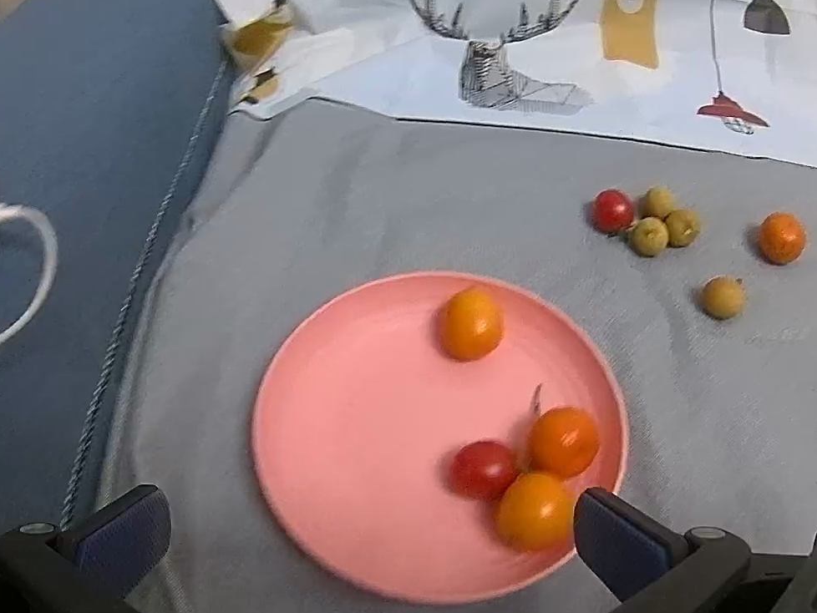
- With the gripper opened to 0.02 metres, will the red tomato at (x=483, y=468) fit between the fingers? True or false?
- false
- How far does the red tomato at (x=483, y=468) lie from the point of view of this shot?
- 29.8 centimetres
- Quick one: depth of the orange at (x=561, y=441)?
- 29.8 centimetres
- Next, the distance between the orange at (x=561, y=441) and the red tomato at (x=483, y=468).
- 4.2 centimetres
